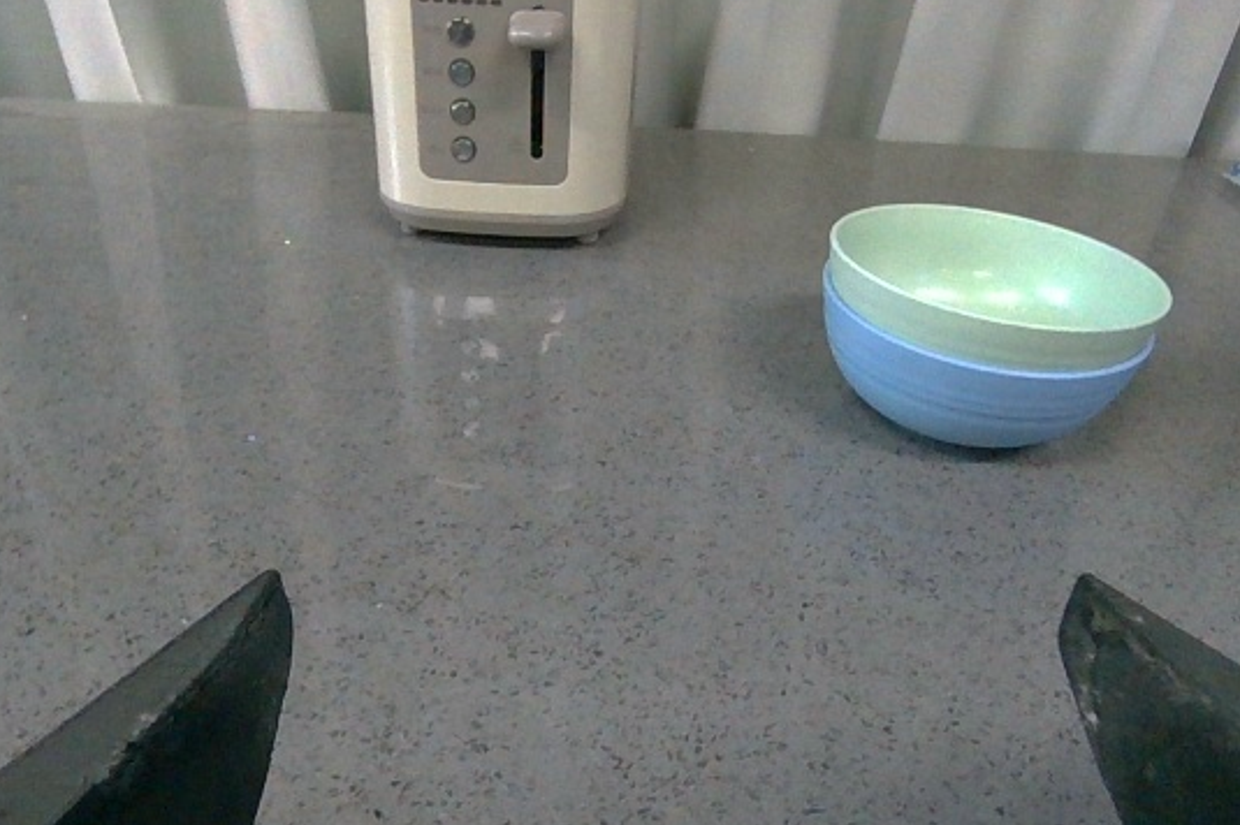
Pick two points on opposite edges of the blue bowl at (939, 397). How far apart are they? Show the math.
Actual span ≈ 10.7 cm
Edges: (831, 342), (1109, 403)
Span in pixels = sqrt((1109 - 831)^2 + (403 - 342)^2) = 285 px
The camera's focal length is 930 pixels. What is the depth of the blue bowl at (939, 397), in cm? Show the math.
Distance = focal length * actual span / span in pixels = 930 * 10.7 / 285 = 34.9 cm
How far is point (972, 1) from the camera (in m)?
0.72
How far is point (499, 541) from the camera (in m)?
0.33
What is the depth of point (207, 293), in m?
0.50
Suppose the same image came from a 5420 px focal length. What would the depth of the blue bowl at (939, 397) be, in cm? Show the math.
Distance = focal length * actual span / span in pixels = 5420 * 10.7 / 285 = 203.5 cm
